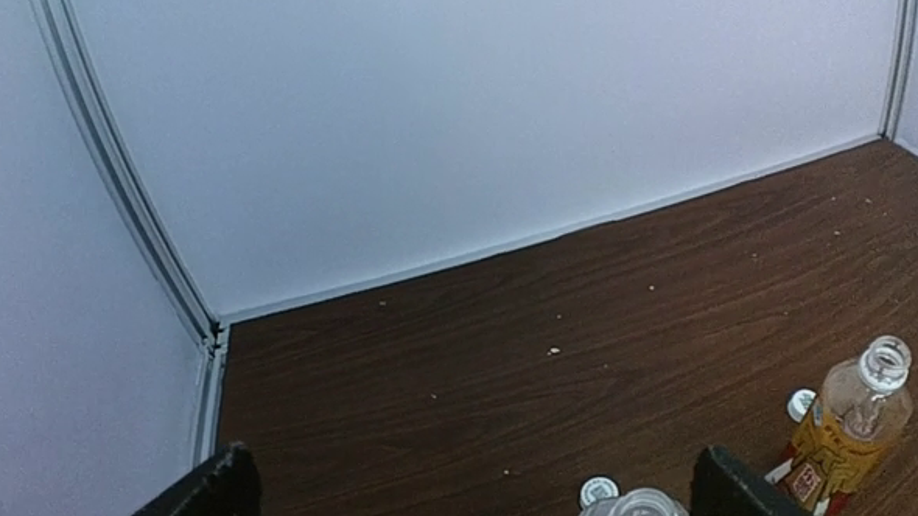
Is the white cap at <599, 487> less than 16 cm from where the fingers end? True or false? false
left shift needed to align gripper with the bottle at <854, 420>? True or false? false
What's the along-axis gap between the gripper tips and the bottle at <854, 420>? 10.0 cm
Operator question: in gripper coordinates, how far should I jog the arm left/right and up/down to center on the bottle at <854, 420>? 22.2 cm to the right, then 11.9 cm down
